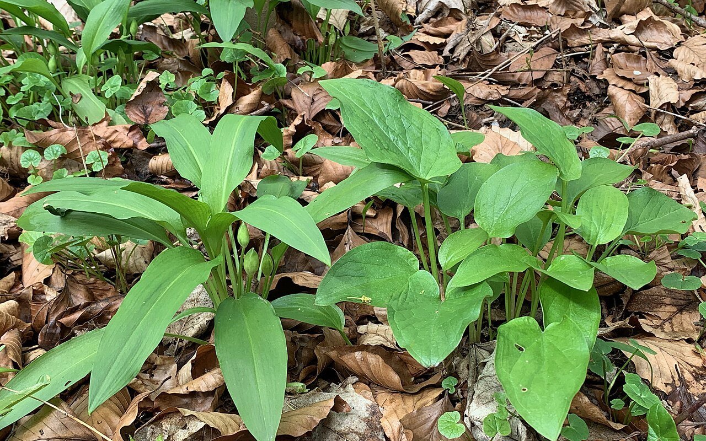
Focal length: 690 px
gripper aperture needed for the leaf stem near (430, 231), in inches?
0.2 inches

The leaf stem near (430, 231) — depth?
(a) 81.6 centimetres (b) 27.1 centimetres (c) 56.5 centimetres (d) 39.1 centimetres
(c) 56.5 centimetres

